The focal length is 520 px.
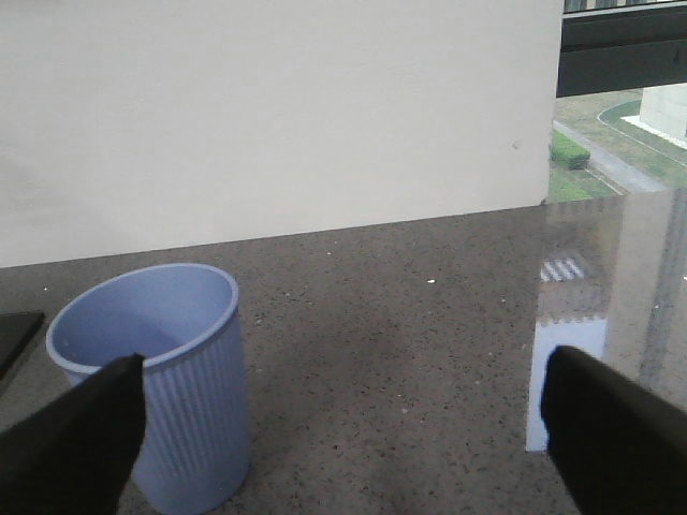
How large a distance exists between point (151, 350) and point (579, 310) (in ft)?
0.962

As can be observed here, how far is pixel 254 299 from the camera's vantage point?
437mm

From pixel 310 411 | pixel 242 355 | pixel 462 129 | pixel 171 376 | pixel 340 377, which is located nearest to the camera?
pixel 171 376

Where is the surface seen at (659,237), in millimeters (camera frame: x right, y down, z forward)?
(277, -8, 470)

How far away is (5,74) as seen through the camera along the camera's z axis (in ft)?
1.476

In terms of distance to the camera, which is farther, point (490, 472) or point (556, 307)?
point (556, 307)

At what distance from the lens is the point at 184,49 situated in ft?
1.487

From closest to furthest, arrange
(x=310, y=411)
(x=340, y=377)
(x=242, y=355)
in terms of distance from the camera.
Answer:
(x=242, y=355) < (x=310, y=411) < (x=340, y=377)

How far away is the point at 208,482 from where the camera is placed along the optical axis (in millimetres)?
253

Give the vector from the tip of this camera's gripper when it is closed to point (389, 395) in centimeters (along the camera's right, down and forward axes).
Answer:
(2.5, 6.1, 20.9)

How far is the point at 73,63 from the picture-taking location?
1.478 feet

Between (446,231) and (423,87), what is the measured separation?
0.137m

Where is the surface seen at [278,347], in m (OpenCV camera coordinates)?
(-0.050, 0.073, 0.379)

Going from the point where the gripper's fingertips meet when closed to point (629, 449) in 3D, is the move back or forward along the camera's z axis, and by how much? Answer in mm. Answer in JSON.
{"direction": "back", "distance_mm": 32}

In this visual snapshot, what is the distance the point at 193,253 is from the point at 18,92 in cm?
20.2

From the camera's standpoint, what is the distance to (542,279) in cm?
42.7

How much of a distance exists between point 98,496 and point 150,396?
126mm

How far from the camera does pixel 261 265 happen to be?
48.6 centimetres

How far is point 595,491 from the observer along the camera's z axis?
0.096 meters

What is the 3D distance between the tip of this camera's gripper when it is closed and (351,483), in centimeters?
18.0

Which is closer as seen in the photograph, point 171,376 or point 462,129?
point 171,376

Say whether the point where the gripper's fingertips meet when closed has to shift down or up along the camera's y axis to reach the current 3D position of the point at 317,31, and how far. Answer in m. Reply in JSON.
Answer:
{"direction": "up", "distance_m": 0.217}

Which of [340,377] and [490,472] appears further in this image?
[340,377]

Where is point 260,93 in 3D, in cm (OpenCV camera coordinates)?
(-7.9, -13.8, 47.5)

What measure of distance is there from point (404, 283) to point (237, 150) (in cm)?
20.3

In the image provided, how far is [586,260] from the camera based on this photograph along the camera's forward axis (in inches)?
17.56

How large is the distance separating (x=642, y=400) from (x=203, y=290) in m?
0.222
